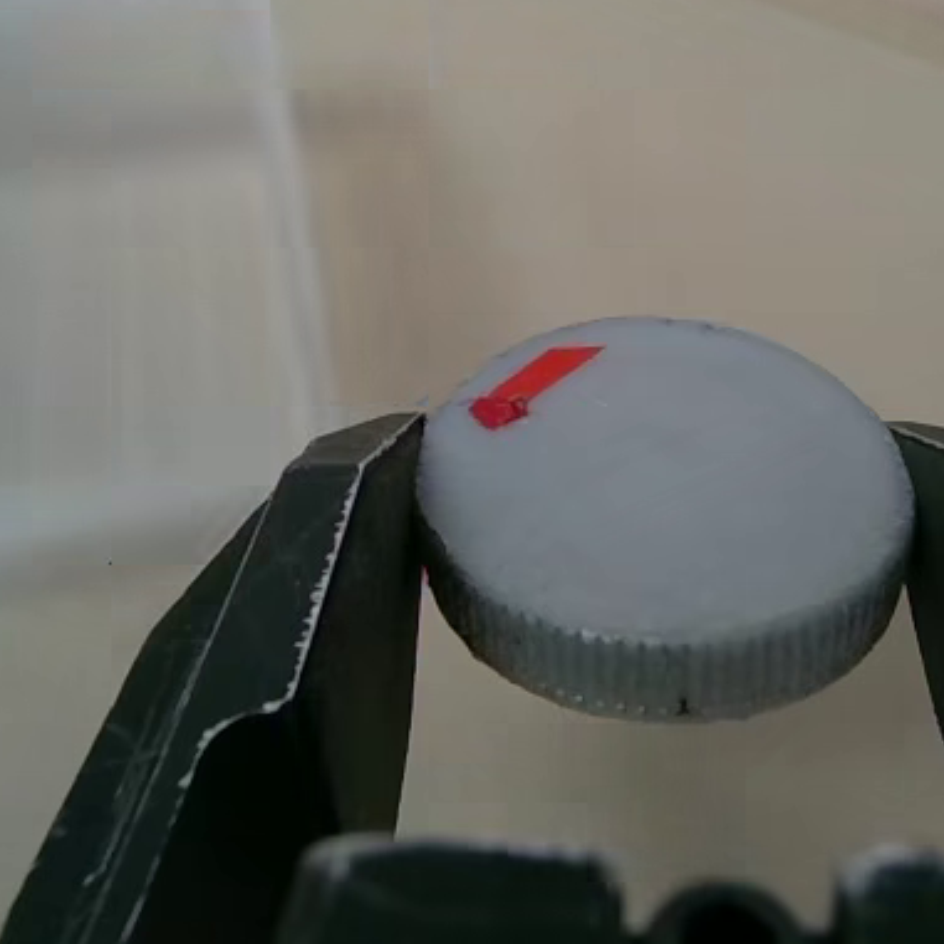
Edge to edge, the lid spans 4 cm.
